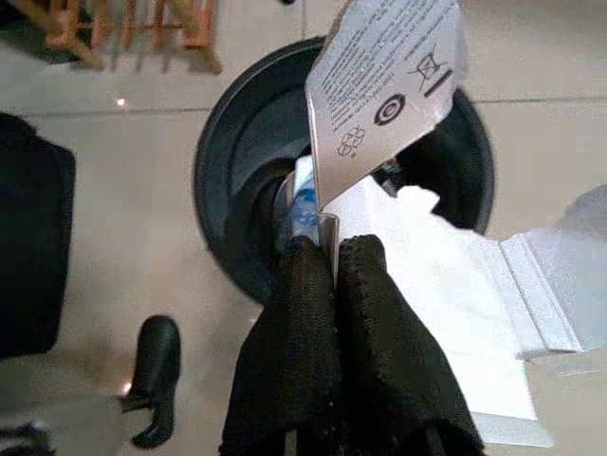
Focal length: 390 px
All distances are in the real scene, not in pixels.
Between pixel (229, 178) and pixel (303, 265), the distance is 276 mm.
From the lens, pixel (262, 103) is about 331 mm away.
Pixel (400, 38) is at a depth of 95 mm.
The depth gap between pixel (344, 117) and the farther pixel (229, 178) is 234 mm.
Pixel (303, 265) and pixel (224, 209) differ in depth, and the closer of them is pixel (303, 265).
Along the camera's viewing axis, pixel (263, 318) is 69 mm out.
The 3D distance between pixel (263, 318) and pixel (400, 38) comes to 76 mm.
